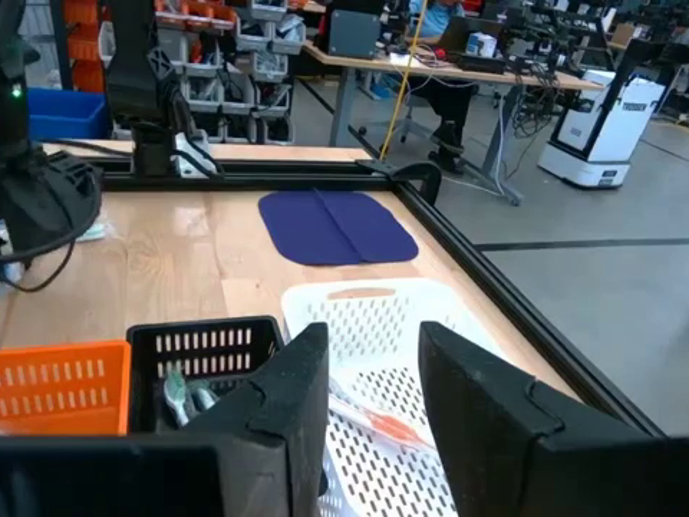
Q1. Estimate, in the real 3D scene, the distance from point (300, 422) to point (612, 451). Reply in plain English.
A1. Measured in 3D, the distance from point (300, 422) to point (612, 451) is 0.037 m.

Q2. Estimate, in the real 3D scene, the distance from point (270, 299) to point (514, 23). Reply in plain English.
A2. Measured in 3D, the distance from point (270, 299) to point (514, 23) is 3.200 m.

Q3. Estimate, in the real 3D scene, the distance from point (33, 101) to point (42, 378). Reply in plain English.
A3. Measured in 3D, the distance from point (33, 101) to point (42, 378) is 2.320 m.

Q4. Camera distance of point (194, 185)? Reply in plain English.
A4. The z-distance from the camera to point (194, 185) is 0.634 m.

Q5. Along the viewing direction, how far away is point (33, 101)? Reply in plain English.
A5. Looking through the camera, point (33, 101) is about 2.074 m away.

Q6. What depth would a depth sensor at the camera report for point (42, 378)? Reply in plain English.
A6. Measured from the camera, point (42, 378) is 0.292 m away.

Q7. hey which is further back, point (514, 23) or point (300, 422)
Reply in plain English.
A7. Of point (514, 23) and point (300, 422), the one farther from the camera is point (514, 23).

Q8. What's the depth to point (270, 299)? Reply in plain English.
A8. From where the picture was taken, point (270, 299) is about 0.474 m away.

